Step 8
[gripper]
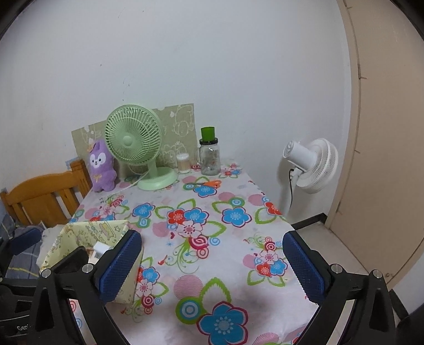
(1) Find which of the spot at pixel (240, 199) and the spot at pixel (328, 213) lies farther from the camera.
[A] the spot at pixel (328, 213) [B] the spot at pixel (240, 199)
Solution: A
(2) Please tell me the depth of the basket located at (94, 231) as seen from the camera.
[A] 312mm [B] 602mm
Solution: A
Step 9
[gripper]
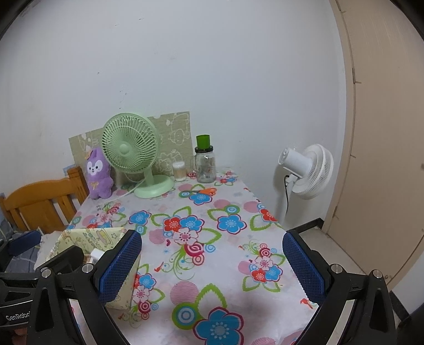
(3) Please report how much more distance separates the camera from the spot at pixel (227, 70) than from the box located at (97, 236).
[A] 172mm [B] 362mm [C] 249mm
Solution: B
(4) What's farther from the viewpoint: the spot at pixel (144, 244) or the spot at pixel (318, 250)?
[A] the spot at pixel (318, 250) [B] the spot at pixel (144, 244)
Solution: A
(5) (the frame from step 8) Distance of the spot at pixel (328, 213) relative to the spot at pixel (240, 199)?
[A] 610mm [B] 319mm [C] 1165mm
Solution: C
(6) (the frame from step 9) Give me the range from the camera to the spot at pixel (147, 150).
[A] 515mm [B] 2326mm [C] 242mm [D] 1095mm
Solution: A
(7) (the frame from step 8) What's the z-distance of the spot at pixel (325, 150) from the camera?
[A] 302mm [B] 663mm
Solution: B
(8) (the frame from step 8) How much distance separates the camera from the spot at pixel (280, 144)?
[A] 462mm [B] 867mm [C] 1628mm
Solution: B
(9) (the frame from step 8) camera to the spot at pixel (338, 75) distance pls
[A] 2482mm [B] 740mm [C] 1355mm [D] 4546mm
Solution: B
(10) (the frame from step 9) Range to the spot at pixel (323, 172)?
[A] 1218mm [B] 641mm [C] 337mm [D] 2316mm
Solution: B
